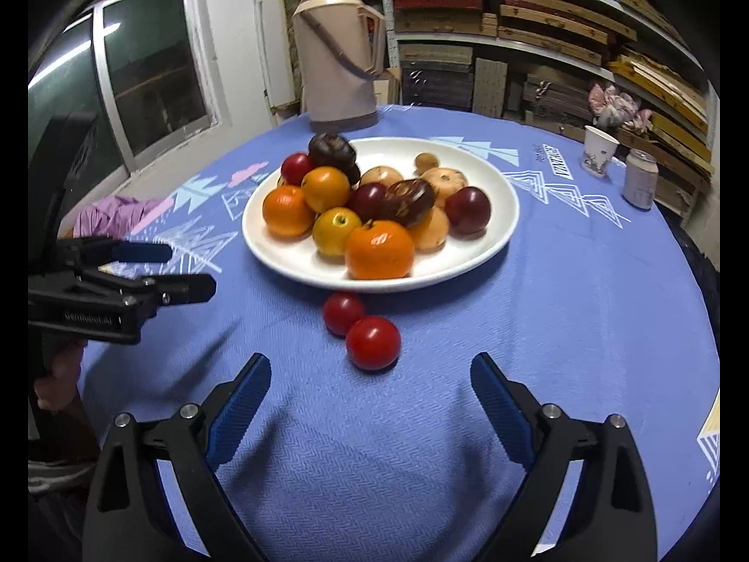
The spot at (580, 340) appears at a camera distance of 142 millimeters.
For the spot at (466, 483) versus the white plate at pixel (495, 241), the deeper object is the white plate at pixel (495, 241).
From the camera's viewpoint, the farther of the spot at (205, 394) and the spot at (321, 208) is the spot at (321, 208).
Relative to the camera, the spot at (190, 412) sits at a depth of 66 millimeters.
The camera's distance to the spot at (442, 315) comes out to 173 millimeters.
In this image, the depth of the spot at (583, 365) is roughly 130 millimeters.
